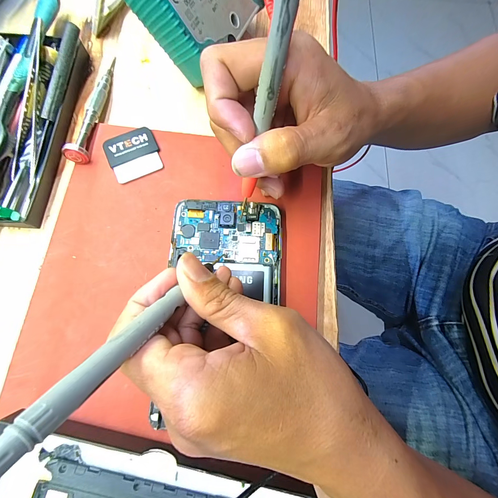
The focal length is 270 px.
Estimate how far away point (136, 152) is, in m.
0.207
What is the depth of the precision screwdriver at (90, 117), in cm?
21.4
